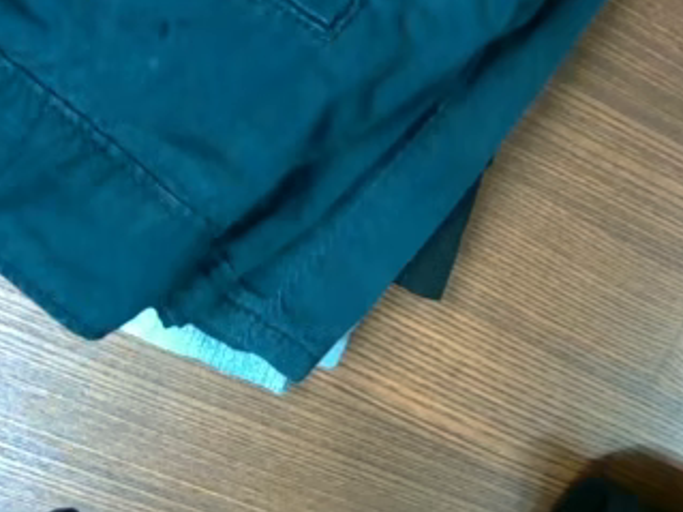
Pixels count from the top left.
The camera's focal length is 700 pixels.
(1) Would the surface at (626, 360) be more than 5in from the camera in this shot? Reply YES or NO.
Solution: YES
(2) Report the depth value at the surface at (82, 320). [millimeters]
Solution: 170mm
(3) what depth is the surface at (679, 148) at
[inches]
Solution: 10.0in
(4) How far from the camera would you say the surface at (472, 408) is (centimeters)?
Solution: 26.3cm
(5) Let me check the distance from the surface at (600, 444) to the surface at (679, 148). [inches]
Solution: 4.8in
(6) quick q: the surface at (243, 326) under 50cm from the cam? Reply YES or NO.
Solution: YES
